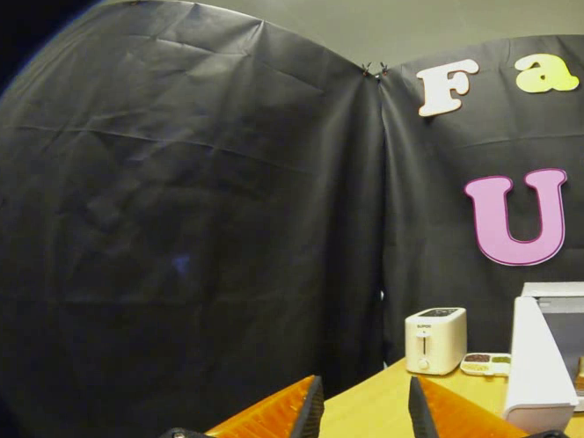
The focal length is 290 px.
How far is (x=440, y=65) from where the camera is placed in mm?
905

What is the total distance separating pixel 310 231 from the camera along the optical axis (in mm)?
743

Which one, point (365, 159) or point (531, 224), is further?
point (365, 159)

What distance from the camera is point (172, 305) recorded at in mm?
507

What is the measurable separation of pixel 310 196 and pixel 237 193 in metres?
0.219

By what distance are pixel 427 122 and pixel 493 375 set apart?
0.952 meters

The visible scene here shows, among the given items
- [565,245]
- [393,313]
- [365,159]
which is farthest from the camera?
[365,159]

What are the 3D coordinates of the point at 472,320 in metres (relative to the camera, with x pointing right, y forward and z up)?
(0.521, 0.648, -0.335)

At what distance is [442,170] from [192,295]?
0.832m

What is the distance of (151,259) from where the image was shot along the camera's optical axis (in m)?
0.508

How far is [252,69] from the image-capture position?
0.741 meters

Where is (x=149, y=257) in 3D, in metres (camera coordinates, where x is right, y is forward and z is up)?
(-0.288, 0.507, -0.072)

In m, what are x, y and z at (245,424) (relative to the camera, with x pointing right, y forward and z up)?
(-0.025, 0.082, -0.087)

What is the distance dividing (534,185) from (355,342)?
0.748m

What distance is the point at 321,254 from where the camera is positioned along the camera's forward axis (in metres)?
0.742

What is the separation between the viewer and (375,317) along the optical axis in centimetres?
83.0

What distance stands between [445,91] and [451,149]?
316mm

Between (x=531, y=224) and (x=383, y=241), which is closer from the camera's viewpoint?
(x=531, y=224)

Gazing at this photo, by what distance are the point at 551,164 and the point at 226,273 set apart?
34.87 inches

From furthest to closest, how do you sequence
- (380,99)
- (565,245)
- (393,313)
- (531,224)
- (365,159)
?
(380,99) > (365,159) > (393,313) > (531,224) > (565,245)

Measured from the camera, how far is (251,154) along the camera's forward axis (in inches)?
27.27

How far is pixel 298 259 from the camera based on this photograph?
2.299ft

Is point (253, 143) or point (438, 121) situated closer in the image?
point (253, 143)
